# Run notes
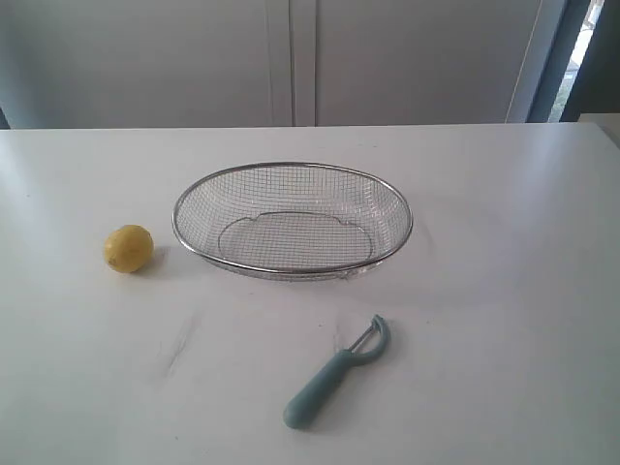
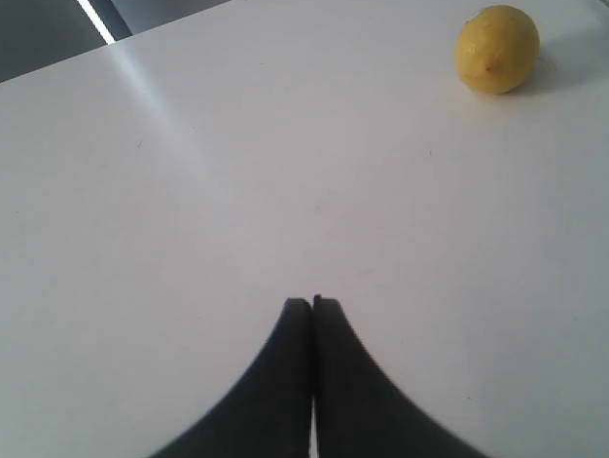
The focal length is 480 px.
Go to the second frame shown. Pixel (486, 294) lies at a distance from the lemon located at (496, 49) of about 169 millimetres.
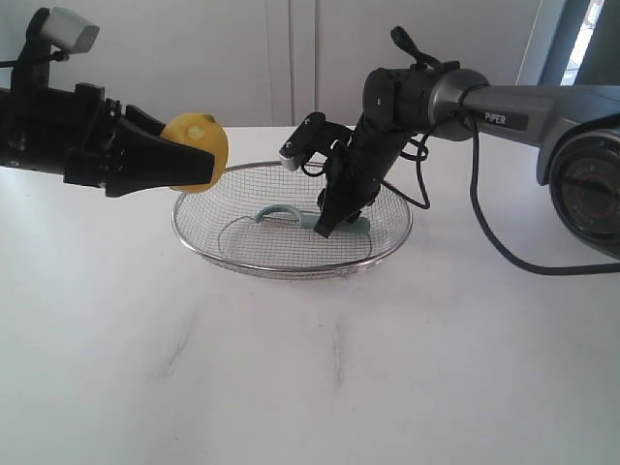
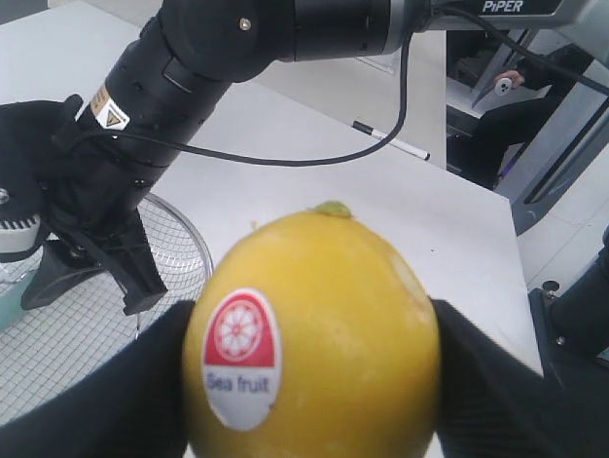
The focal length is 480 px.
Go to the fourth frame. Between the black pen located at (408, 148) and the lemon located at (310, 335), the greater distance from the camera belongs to the black pen.
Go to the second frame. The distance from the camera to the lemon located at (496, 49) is 314 millimetres.
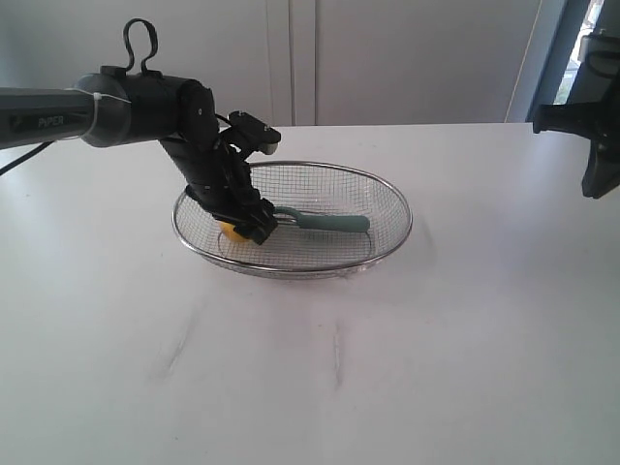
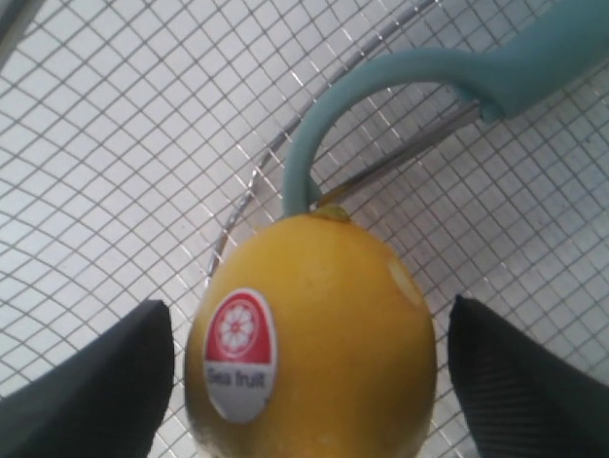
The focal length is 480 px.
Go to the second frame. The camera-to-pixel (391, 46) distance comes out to 446 millimetres.
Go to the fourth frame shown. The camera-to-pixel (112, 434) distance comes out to 67 millimetres.
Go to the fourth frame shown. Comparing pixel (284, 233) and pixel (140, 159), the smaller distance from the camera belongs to pixel (284, 233).
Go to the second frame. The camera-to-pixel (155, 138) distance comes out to 477 millimetres.
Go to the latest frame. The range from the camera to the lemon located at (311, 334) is 89 millimetres.
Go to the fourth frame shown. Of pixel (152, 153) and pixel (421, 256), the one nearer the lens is pixel (152, 153).
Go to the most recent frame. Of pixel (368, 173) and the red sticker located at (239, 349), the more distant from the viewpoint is pixel (368, 173).
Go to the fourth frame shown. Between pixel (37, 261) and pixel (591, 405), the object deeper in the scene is pixel (591, 405).
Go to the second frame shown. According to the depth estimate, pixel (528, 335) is 227 millimetres from the camera.
